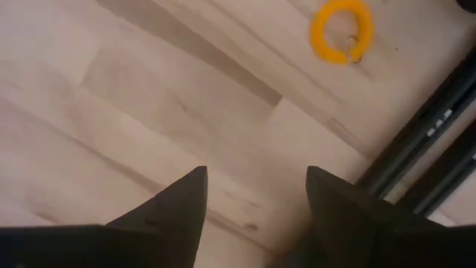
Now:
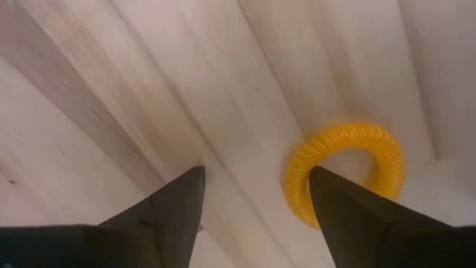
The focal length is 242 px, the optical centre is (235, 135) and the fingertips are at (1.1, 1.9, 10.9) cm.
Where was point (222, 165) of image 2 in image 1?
[270, 49]
